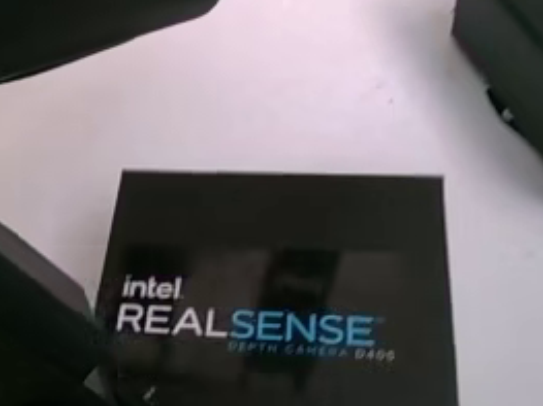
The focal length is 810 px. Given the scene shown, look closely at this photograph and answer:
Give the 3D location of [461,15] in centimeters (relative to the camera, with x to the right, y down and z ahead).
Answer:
(6.3, -6.3, 28.2)

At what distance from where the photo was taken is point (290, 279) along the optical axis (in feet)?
0.69

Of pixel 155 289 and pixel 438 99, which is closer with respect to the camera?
pixel 155 289

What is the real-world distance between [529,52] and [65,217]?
0.500 feet

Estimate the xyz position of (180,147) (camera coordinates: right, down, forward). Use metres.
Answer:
(-0.032, -0.019, 0.277)

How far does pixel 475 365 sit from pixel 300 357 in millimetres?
64

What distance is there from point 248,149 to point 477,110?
0.08m

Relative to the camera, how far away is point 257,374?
195 millimetres

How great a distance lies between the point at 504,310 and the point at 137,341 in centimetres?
11.0

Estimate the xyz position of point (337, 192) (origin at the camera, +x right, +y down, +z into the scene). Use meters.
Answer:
(0.017, -0.003, 0.224)

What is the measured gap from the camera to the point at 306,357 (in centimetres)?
19.7

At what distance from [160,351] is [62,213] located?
8.1cm

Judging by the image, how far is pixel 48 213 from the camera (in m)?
0.26

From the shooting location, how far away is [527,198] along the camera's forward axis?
26.7 centimetres

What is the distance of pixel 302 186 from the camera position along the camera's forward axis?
226 millimetres

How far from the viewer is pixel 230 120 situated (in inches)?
11.11

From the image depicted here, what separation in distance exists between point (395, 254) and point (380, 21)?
0.404ft

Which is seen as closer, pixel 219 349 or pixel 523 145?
pixel 219 349

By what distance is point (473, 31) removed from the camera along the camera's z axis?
279mm

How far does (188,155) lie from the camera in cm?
27.6
